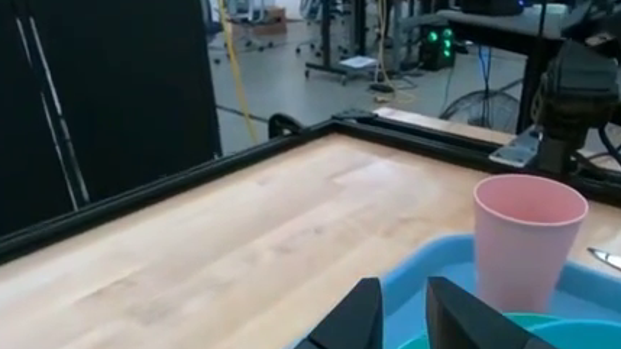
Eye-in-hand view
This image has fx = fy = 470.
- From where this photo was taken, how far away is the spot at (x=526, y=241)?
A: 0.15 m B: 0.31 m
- B: 0.31 m
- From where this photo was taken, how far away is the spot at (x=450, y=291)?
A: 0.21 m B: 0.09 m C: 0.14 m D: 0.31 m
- B: 0.09 m
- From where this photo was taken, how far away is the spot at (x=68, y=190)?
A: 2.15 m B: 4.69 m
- A: 2.15 m
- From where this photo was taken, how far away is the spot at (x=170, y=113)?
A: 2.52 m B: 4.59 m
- A: 2.52 m
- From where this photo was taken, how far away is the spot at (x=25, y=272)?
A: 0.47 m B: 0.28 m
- A: 0.47 m
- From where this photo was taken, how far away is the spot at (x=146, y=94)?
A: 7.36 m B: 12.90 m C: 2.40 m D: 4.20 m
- C: 2.40 m
